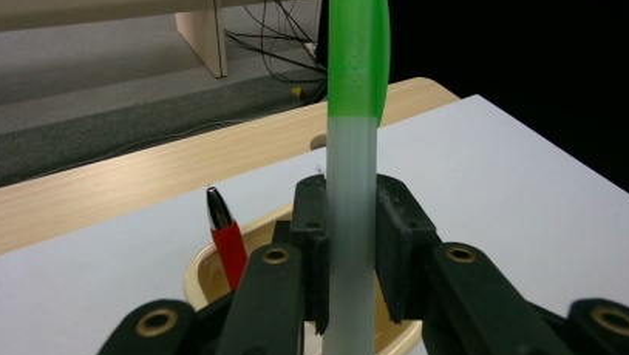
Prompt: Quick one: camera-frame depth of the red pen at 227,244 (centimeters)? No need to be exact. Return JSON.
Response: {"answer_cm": 14}

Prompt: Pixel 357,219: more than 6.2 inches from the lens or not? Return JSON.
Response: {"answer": false}

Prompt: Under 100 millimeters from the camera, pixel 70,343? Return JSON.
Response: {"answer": false}

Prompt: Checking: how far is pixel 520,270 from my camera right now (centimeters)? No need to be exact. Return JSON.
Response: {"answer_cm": 29}

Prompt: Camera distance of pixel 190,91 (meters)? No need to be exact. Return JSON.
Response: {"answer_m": 1.62}

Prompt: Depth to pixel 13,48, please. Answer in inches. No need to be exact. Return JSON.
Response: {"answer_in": 68}

